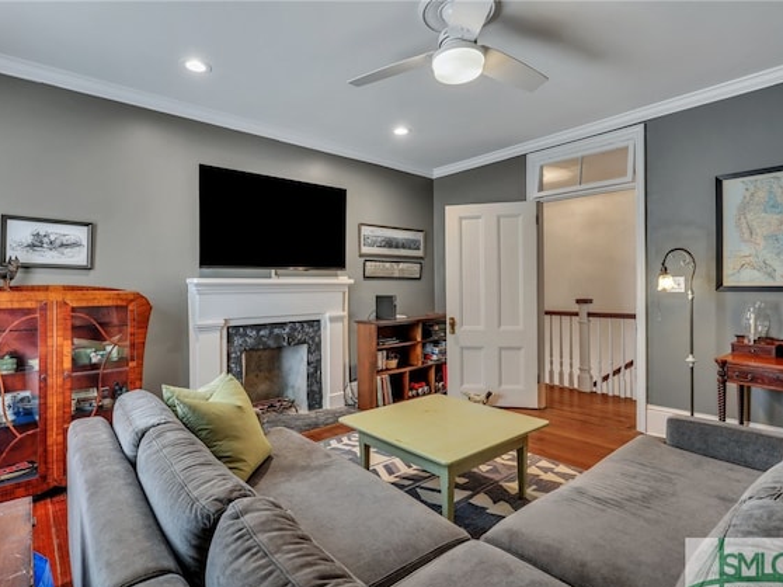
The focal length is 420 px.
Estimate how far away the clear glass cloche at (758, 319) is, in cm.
289.6
